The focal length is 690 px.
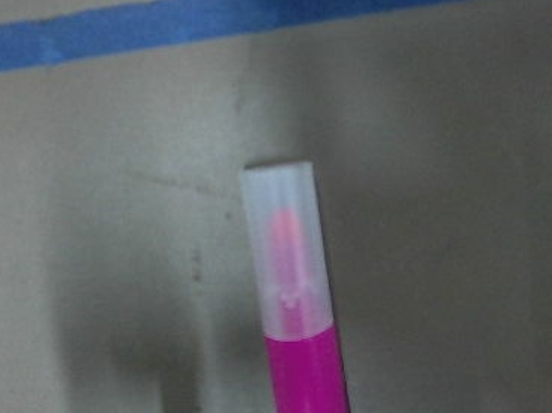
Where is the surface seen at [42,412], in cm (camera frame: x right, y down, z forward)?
(-5.7, 5.0, 17.1)

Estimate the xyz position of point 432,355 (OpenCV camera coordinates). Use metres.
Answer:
(0.036, 0.035, 0.159)

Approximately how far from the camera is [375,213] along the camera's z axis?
0.510 ft

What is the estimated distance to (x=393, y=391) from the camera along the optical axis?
0.16 m

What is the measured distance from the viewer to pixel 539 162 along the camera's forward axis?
0.15m

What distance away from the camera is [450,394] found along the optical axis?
0.16m

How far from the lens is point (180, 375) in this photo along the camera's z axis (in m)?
0.17

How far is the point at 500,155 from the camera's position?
0.15 m

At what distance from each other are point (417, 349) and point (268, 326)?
35 millimetres

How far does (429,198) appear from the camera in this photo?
0.505ft

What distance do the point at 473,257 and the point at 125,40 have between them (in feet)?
0.30

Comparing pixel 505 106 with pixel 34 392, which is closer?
pixel 505 106

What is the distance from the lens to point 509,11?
146 millimetres

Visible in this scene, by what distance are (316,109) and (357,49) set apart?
0.02 m

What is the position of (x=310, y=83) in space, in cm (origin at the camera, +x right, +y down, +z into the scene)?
(0.8, -2.7, 15.3)

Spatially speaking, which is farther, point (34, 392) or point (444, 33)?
point (34, 392)

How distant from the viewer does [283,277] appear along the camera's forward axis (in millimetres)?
156

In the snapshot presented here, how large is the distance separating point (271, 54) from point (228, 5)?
0.01 meters

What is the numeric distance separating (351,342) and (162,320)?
45mm

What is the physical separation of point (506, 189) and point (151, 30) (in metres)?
0.09
